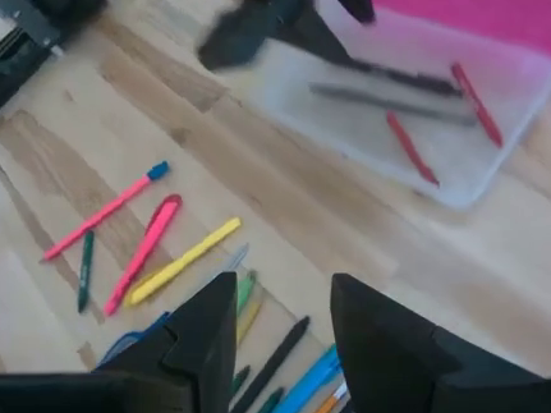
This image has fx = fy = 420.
Suppose you drive the end effector forward by 97 mm. Would you still come up short of the orange pencil near (x=330, y=402)? Answer in JSON.
=> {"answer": true}
Compute the distance along the gripper's forward axis from the finger tips to the yellow marker near (x=171, y=270). Report lengths in mm. A rough figure will do. Answer in JSON.
=> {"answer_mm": 259}
how far do I still have to push forward to be even with the teal pen near (x=325, y=368)
Report lengths in mm. A rough figure will do. Answer in JSON.
=> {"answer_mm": 164}
Determine if the red pen near (x=165, y=212) is positioned left of the end effector. Answer in JSON.
=> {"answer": true}
which direction should the robot hand go, and how much, to face the orange pencil near (x=330, y=402) straight on
Report lengths in mm. A rough figure will do. Answer in JSON. Count right and up as positive.
=> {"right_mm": 54, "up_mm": -186}
In your own frame, how far and which ways do you need to move to touch the grey pen near (x=336, y=92)? Report lengths in mm. A rough figure will do. Answer in JSON. Use signs: + is right and up and forward.
=> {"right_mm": 78, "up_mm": 28, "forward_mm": 328}
130 mm forward along the gripper axis — would that still leave it short of the red pen near (x=165, y=212)? Answer in JSON.
=> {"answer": true}
left/right + up/down from the gripper's centerline to the teal pen near (x=325, y=368)
Report lengths in mm. A rough figure will do. Answer in JSON. Count right and up as positive.
=> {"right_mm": 51, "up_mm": -165}
